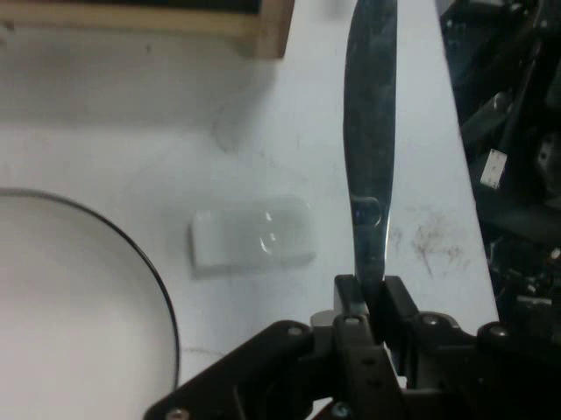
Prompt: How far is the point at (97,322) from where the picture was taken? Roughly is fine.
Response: approximately 30 cm

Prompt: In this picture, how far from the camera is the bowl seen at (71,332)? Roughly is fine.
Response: approximately 30 cm

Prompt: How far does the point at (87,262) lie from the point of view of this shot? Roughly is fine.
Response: approximately 30 cm

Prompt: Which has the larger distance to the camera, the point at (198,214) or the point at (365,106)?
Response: the point at (198,214)

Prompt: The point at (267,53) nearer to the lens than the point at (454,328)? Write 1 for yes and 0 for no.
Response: 0

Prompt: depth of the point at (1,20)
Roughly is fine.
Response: approximately 32 cm

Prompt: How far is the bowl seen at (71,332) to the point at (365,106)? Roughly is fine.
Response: approximately 22 cm

